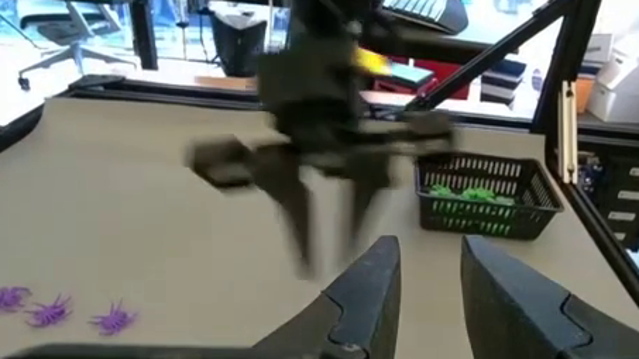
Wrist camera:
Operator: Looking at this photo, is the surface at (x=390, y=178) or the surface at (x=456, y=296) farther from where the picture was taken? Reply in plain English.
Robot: Between the surface at (x=390, y=178) and the surface at (x=456, y=296), the greater distance from the camera belongs to the surface at (x=456, y=296).
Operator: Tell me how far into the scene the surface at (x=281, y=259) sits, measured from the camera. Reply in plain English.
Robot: From where the picture was taken, the surface at (x=281, y=259) is about 45.1cm away.
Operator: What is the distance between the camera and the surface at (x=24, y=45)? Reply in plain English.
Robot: The depth at the surface at (x=24, y=45) is 321.2cm.
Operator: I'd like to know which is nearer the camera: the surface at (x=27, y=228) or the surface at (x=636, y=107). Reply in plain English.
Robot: Looking at the surface at (x=27, y=228) and the surface at (x=636, y=107), what sits nearer the lens is the surface at (x=27, y=228).
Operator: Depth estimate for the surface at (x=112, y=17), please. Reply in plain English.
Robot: Looking through the camera, the surface at (x=112, y=17) is about 305.1cm away.
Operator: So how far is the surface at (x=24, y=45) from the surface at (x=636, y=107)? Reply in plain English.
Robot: The distance separating the surface at (x=24, y=45) and the surface at (x=636, y=107) is roughly 404.8cm.
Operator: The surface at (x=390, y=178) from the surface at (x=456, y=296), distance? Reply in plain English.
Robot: The segment joining the surface at (x=390, y=178) and the surface at (x=456, y=296) has a length of 18.3cm.
